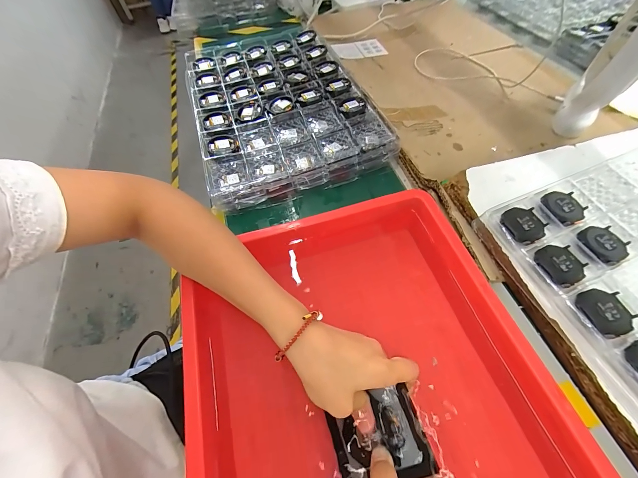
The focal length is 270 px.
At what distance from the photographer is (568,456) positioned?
20.2 centimetres

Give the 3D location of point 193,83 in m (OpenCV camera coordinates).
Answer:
(-0.246, -0.304, 0.537)

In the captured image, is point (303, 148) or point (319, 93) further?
point (319, 93)

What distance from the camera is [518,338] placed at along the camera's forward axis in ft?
0.774

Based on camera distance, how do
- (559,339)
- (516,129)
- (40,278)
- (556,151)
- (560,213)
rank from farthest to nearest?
(40,278) > (516,129) > (556,151) > (560,213) > (559,339)

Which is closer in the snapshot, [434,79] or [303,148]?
[303,148]

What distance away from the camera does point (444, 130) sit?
0.482 m

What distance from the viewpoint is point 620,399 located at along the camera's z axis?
250 mm

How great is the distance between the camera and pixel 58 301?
116.0cm

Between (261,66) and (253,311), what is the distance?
54.3 centimetres

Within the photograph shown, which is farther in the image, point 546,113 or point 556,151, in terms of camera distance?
point 546,113

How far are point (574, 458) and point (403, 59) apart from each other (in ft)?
2.334

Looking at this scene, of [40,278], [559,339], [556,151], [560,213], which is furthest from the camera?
[40,278]

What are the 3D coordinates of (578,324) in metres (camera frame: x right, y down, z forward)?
(0.264, 0.087, 0.280)

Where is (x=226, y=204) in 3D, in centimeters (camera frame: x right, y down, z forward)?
(-13.2, -4.9, 39.2)

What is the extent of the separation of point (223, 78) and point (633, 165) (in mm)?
702

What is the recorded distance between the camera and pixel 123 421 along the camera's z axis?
0.296 meters

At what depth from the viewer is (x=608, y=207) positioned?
0.363 m

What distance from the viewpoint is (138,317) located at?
113.1 centimetres

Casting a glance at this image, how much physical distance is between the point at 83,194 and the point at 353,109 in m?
0.398

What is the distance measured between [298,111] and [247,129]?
0.314 ft

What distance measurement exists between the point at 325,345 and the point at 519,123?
1.719 ft

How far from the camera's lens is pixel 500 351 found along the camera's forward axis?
0.801 feet
